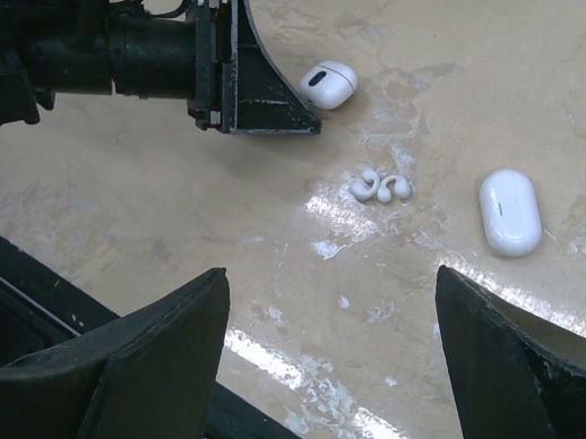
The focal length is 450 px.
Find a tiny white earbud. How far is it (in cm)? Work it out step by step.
Pixel: (364, 189)
Opposite edges: (354, 197), (377, 175)
Size in the image = √((377 − 354)² + (197 − 175)²) = 32 px
Physical size ≈ 2.7 cm
Distance from the camera = focal length × physical size ÷ size in the image = 450 × 2.7 ÷ 32 = 38.0 cm
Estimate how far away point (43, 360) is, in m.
0.074
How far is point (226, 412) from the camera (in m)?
0.362
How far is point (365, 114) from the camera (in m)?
0.401
